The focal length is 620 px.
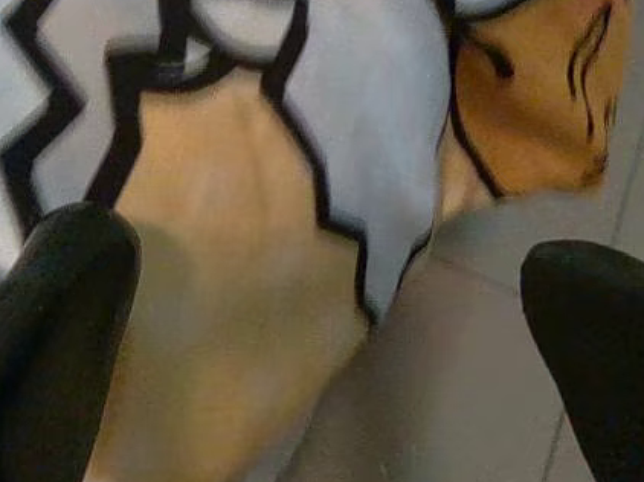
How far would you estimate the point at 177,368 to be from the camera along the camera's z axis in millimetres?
116

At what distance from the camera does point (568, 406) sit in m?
0.096

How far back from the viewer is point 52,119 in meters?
0.108

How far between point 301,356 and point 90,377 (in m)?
0.065

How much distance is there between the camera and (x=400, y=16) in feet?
0.499

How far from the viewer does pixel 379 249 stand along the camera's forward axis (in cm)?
16.0

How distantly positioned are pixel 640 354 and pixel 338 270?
0.254 ft

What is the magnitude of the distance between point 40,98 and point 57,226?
0.115ft

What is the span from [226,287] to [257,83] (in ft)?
0.142

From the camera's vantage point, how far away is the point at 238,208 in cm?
12.4

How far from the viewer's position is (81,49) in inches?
4.40

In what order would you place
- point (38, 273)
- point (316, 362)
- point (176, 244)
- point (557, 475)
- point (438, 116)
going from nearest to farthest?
1. point (38, 273)
2. point (176, 244)
3. point (316, 362)
4. point (438, 116)
5. point (557, 475)

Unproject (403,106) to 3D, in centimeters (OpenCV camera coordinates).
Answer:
(2.1, -3.4, 15.8)

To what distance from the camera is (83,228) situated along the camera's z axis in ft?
0.281

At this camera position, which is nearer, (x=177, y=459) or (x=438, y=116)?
(x=177, y=459)

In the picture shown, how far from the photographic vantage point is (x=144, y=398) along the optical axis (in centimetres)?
11.3

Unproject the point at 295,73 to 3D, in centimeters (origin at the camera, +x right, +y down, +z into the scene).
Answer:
(-0.6, -3.7, 13.4)

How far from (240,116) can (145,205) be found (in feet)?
0.091

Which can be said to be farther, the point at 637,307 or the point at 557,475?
the point at 557,475

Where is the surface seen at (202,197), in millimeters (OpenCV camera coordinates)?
(-23, -8, 119)

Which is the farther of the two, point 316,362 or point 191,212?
point 316,362

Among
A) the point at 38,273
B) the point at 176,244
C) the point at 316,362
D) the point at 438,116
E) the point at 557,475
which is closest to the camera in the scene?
the point at 38,273

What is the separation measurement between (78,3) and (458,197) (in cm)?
16.6
